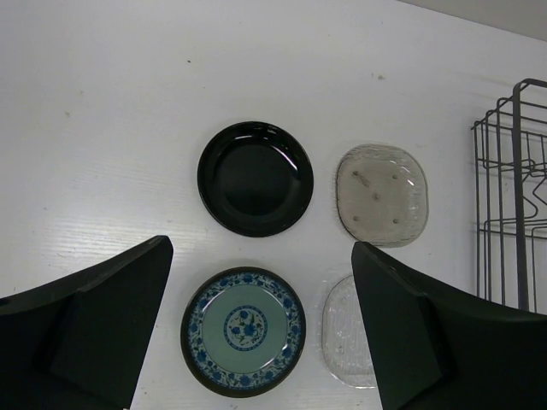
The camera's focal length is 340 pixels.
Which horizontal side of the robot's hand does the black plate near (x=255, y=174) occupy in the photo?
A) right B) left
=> B
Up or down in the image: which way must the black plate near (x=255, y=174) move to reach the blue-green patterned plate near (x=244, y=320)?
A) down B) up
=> A
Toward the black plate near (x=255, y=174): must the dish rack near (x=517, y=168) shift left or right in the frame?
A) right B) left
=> B
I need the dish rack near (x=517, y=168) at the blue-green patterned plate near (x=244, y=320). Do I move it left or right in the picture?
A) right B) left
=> B
